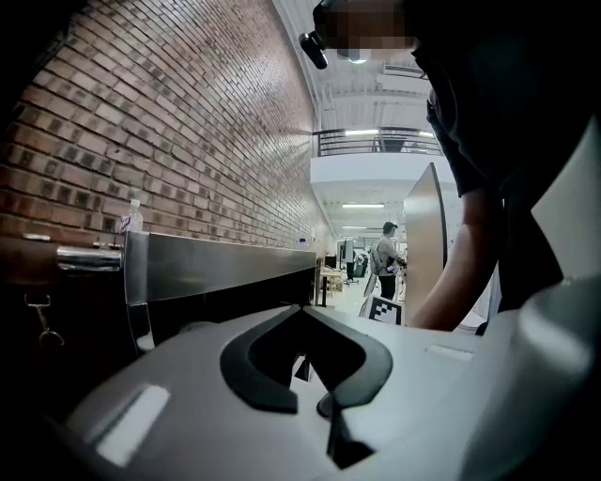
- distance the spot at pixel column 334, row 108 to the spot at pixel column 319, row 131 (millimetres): 1612
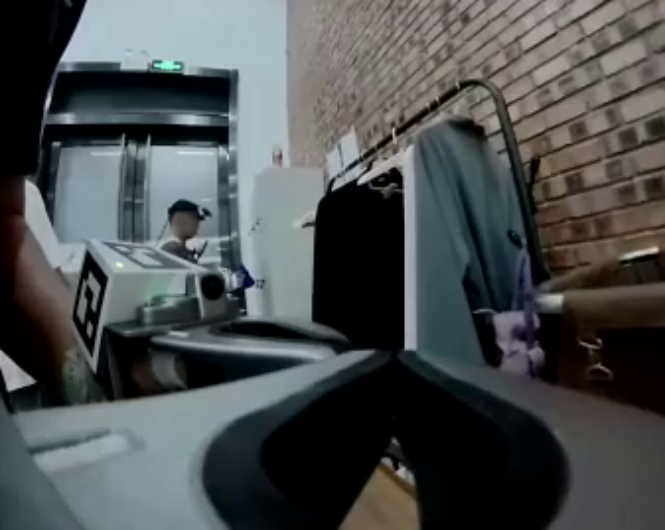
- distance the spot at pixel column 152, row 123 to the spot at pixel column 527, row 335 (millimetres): 3338
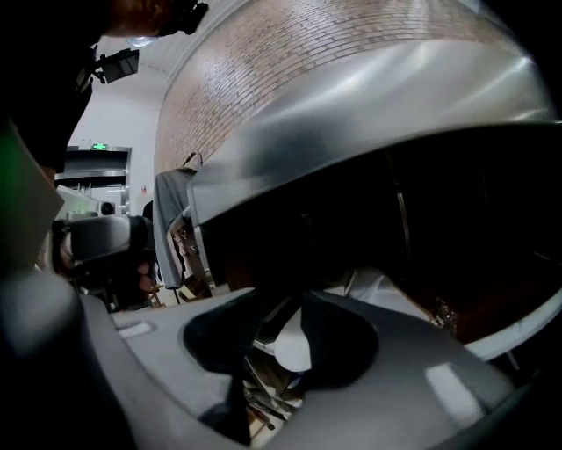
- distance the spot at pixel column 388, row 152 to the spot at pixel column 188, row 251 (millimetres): 420
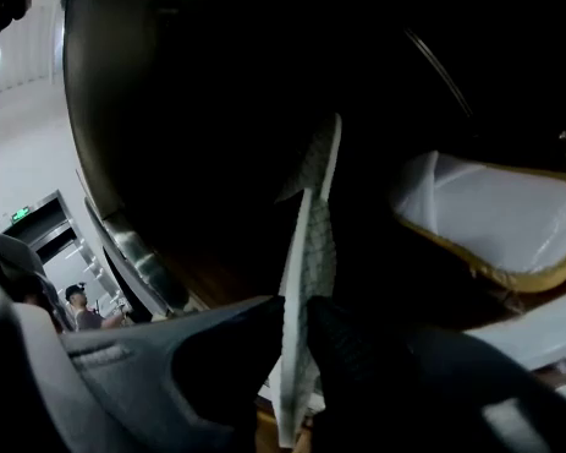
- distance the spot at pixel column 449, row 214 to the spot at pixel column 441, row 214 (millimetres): 7
